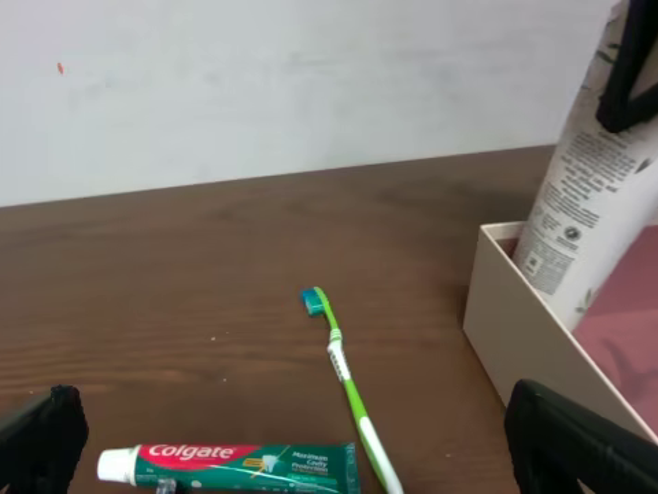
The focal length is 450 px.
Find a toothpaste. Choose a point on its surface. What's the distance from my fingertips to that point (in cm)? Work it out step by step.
Where the fingertips would meet: at (280, 405), depth: about 9.5 cm
Toothpaste: at (283, 467), depth: about 24.3 cm
Ahead = object depth - fingertip depth = 24.3 - 9.5 = 14.8 cm
Right of the fingertips: about 0.0 cm
Down from the fingertips: about 8.6 cm
Total distance = sqrt(ahead^2 + right^2 + down^2) = sqrt(14.8^2 + 0.0^2 + 8.6^2) = 17.1 cm
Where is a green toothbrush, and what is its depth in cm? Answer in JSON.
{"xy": [315, 301], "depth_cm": 37.5}
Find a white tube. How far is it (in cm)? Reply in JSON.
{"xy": [614, 173], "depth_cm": 20.6}
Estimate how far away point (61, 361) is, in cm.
35.2
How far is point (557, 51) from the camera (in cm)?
57.1
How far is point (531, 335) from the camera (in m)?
0.23
